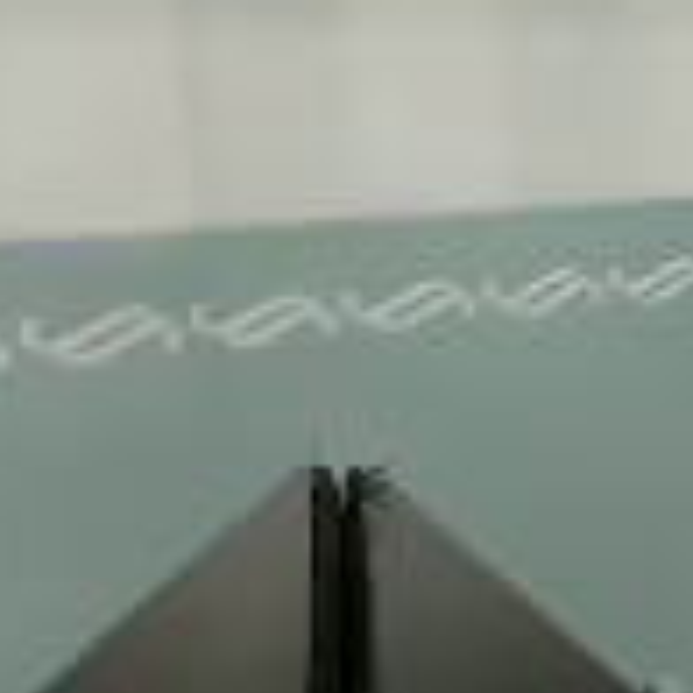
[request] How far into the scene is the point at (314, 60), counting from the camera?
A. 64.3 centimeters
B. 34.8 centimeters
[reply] B
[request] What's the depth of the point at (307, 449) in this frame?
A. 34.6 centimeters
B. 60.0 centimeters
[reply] A
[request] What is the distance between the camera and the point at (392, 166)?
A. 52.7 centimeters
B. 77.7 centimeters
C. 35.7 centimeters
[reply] C
